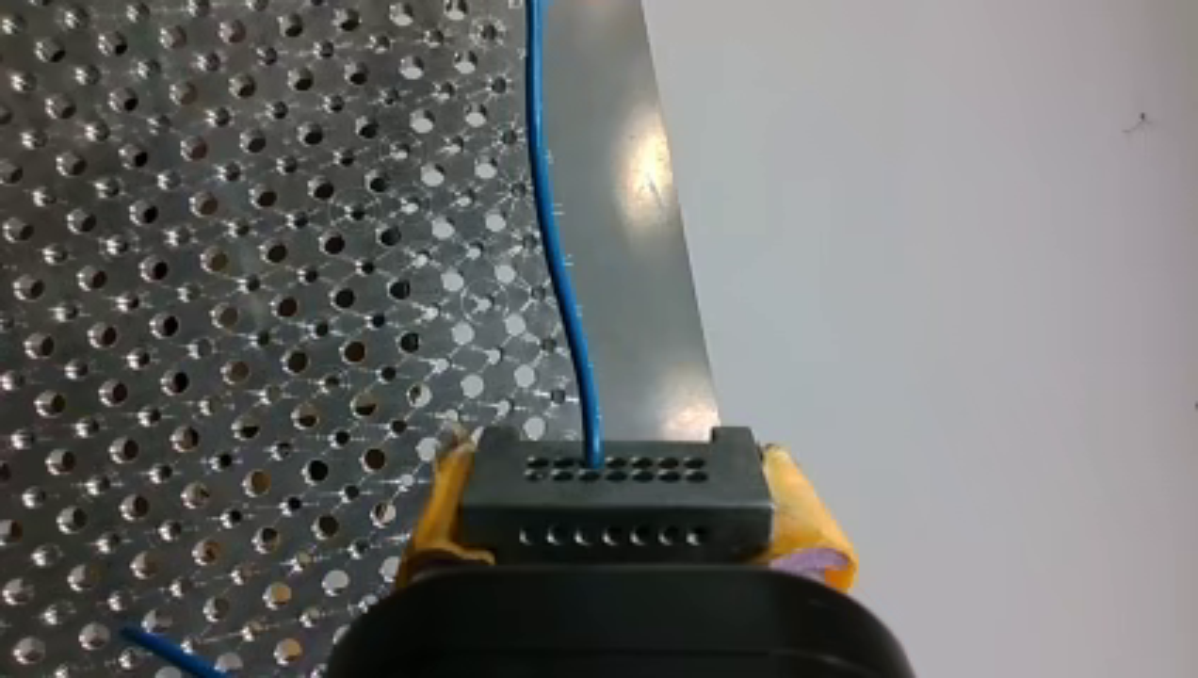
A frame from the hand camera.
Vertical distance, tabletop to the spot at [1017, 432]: 0.0 inches
